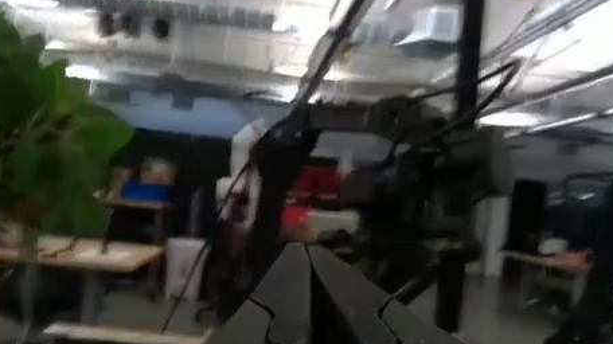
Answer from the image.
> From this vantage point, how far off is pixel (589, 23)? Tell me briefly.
Approximately 3.52 m.
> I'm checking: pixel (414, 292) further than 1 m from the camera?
No
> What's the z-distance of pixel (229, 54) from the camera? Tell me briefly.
Roughly 4.61 m from the viewpoint.
